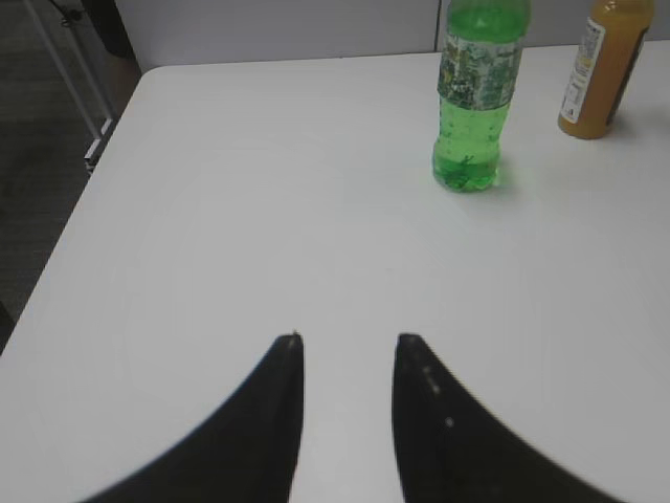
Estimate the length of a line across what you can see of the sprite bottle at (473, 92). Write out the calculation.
Actual size: about 5.7 cm
Opposite edges: (438, 88), (511, 98)
Size in pixels = sqrt((511 - 438)^2 + (98 - 88)^2) = 74 px
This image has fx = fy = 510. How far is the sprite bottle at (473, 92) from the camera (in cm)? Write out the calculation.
Depth = focal length * actual size / size in pixels = 510 * 5.7 / 74 = 39.3 cm
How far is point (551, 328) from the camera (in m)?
0.376
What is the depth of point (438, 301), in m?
0.395
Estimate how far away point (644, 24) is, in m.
0.429
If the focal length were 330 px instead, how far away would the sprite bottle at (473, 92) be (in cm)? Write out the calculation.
Depth = focal length * actual size / size in pixels = 330 * 5.7 / 74 = 25.4 cm
